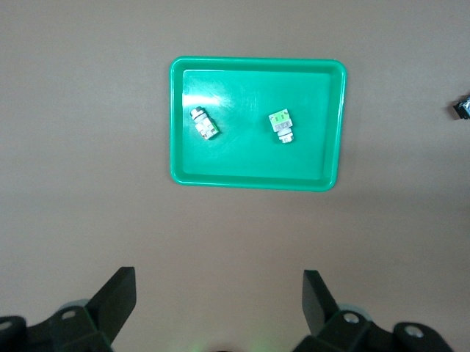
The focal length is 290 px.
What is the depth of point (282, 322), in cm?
67.0
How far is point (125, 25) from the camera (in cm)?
55.8
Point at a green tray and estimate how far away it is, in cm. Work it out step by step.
Pixel: (239, 91)
Edges: (170, 121), (341, 125)
Span in the image = √((341 - 170)² + (125 - 121)²) = 171 px
Real span ≈ 33.5 cm
Depth = focal length · real span / span in the image = 290 · 33.5 / 171 = 56.8 cm
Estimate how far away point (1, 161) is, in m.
0.630
